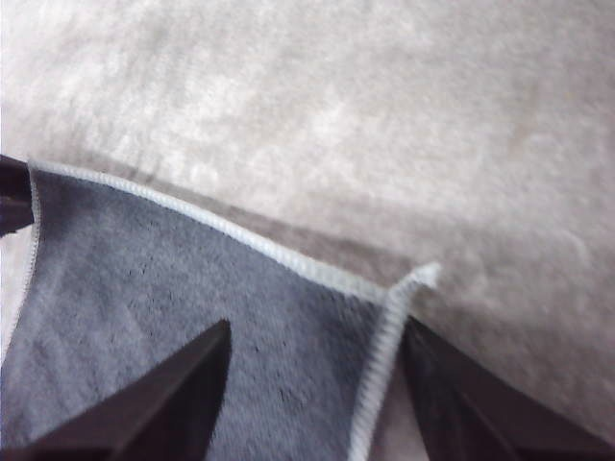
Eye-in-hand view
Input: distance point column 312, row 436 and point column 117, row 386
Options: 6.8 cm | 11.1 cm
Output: 11.1 cm
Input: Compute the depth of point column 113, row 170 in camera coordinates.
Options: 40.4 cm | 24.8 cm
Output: 24.8 cm
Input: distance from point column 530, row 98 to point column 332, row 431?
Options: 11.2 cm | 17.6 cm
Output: 11.2 cm
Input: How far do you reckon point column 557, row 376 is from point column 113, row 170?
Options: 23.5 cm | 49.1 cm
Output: 23.5 cm
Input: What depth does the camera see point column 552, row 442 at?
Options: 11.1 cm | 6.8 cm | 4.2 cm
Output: 6.8 cm
